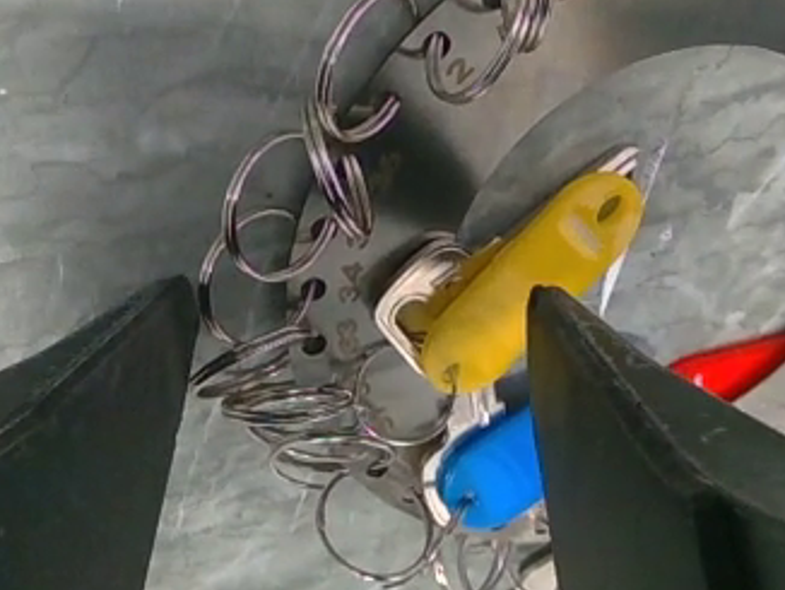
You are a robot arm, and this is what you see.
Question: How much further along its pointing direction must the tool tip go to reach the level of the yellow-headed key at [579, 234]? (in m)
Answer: 0.015

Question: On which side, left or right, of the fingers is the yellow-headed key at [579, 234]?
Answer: right

